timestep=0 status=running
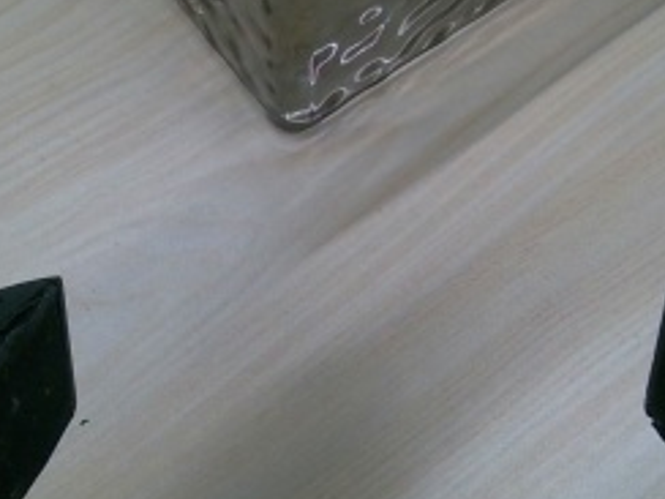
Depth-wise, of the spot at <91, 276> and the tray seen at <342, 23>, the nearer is the tray seen at <342, 23>.
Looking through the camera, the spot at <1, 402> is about 7.0cm away.
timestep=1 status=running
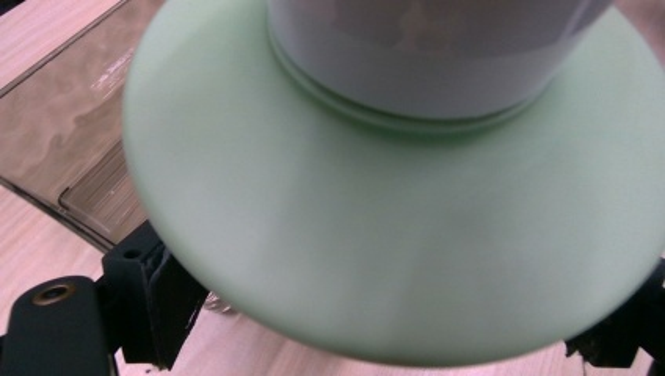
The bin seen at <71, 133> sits 22.0cm from the camera.
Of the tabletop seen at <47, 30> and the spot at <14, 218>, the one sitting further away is the tabletop seen at <47, 30>.
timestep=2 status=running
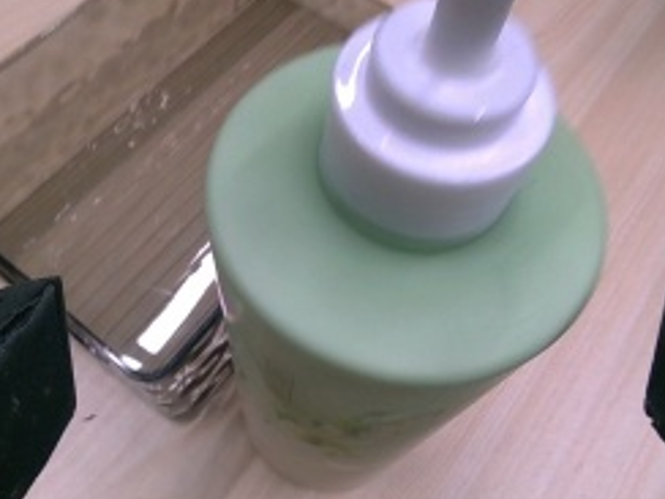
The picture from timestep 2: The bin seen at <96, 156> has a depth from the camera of 33.0cm.
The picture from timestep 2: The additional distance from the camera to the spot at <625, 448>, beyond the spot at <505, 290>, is 17.4cm.
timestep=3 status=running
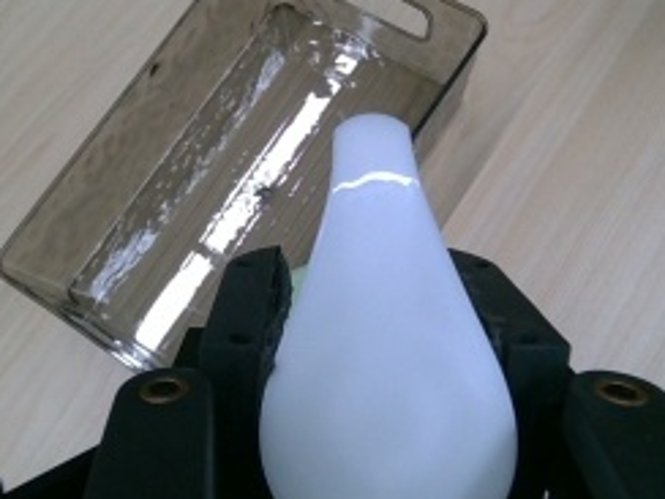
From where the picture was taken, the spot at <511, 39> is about 41.4cm away.
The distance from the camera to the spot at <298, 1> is 41.8cm.
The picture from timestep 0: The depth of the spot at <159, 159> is 19.2cm.
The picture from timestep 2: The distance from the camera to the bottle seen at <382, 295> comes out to 10.3cm.
